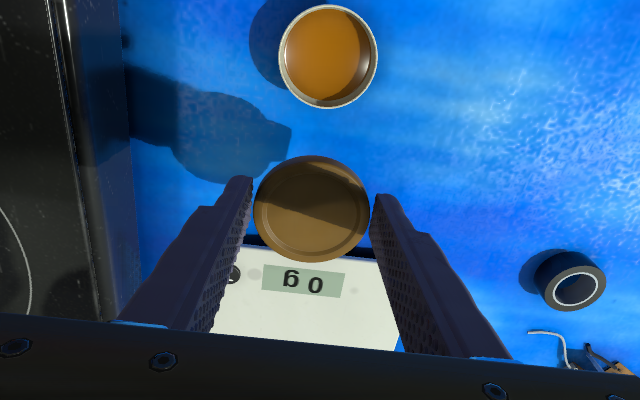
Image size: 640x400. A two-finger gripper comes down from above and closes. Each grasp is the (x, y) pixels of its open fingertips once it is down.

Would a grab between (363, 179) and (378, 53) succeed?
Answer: No

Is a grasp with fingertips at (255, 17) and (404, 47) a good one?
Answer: Yes

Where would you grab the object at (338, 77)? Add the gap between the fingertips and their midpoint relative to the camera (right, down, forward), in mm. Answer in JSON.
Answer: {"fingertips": [[262, 64], [393, 44]], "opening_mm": 77, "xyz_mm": [4, -85, 233]}

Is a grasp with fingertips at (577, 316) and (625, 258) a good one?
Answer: No

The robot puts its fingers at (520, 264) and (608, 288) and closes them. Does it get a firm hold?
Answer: Yes

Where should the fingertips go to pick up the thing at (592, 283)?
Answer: [[526, 300], [606, 252]]

